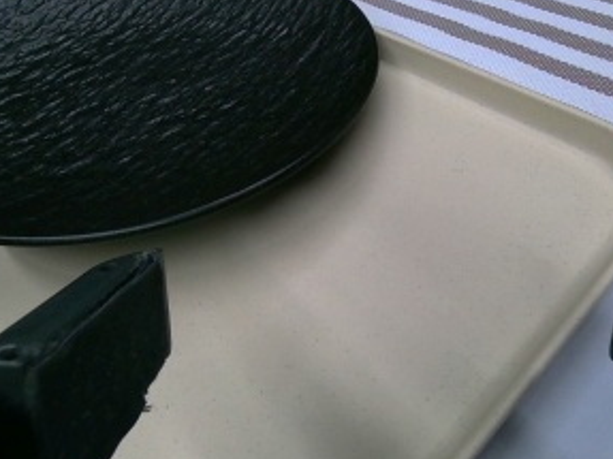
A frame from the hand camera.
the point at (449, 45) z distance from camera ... 22cm
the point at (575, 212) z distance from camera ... 15cm
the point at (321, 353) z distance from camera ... 14cm
